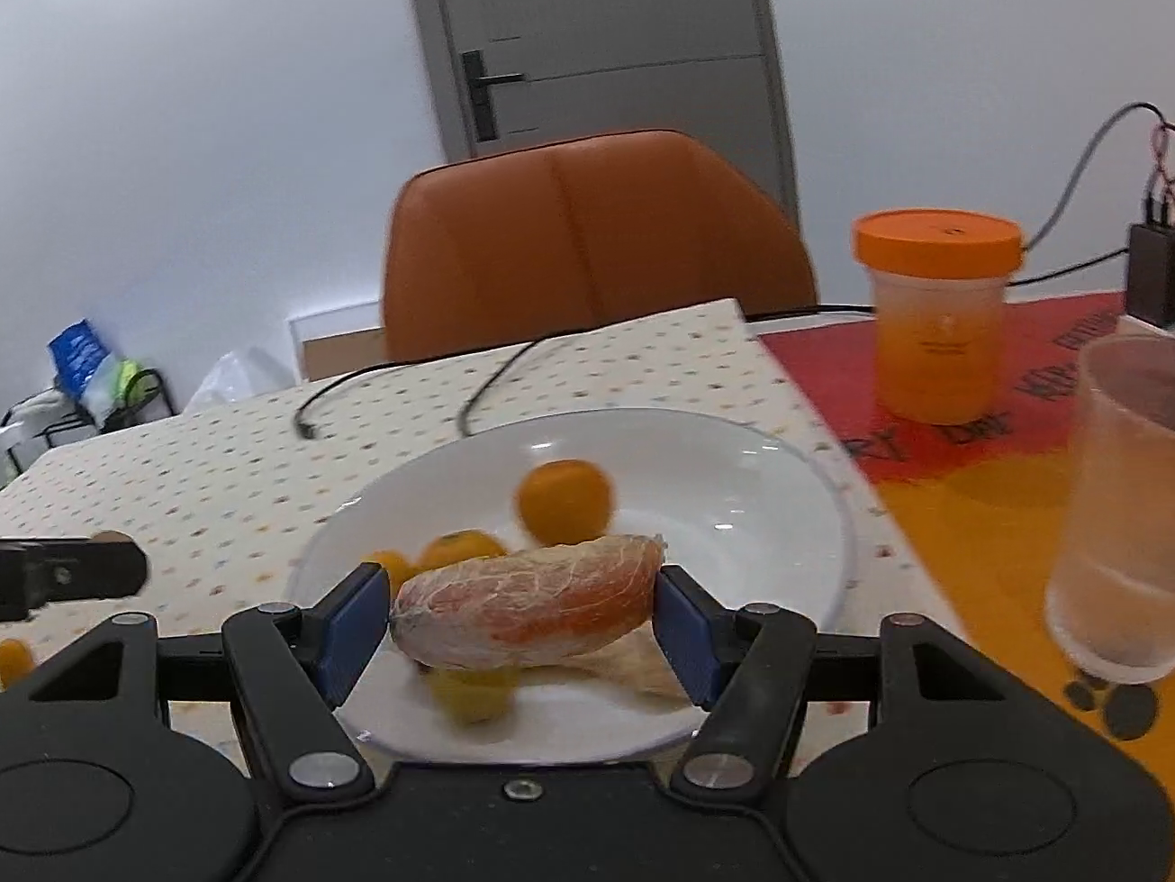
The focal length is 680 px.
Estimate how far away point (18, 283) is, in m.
1.736
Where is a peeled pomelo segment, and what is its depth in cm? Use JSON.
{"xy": [526, 600], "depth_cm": 12.3}
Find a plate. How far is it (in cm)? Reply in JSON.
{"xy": [730, 470], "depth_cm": 27.8}
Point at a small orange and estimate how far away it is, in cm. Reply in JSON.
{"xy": [13, 656], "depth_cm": 25.1}
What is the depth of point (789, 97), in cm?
148.7
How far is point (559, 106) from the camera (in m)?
1.552
